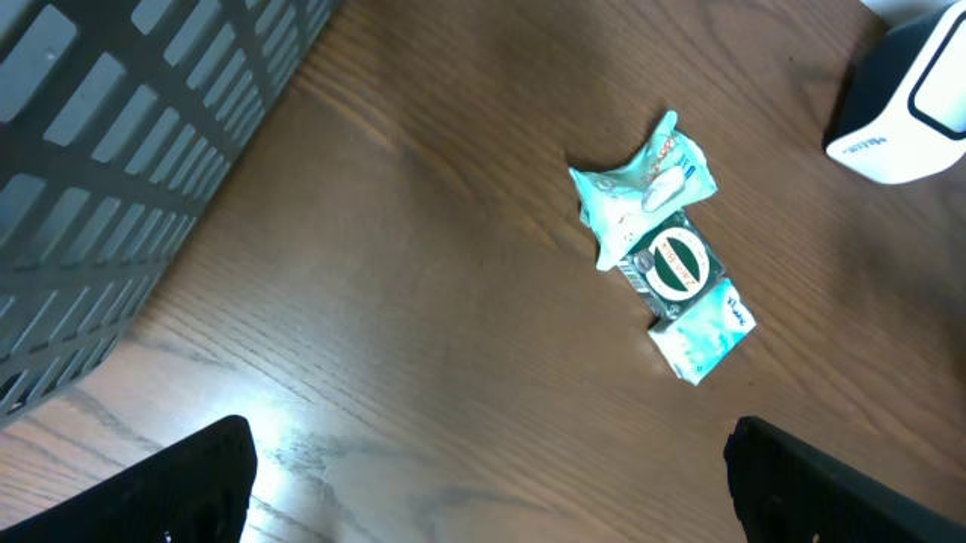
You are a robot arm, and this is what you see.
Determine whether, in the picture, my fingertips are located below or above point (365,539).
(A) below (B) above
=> (B) above
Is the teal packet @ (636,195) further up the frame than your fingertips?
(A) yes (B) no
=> (A) yes
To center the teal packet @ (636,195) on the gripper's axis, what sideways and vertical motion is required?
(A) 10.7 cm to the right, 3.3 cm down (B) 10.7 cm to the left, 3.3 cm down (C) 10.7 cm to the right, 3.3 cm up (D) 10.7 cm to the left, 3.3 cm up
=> (A) 10.7 cm to the right, 3.3 cm down
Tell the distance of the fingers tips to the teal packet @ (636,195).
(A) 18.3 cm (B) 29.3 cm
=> (B) 29.3 cm
